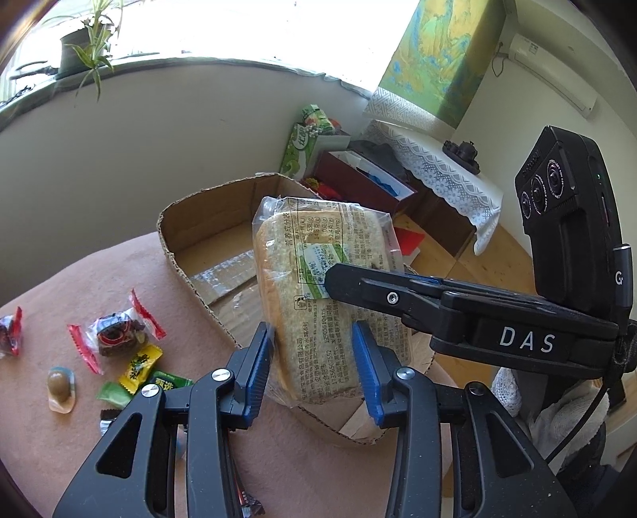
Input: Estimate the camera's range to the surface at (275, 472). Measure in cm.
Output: About 13.5 cm
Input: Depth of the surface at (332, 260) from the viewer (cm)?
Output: About 12.6 cm
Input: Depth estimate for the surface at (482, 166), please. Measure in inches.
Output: About 64.5 in
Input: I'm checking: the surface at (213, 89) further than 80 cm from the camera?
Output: No
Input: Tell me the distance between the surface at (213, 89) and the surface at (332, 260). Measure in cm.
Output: About 61.6 cm
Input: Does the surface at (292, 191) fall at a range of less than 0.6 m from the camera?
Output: Yes
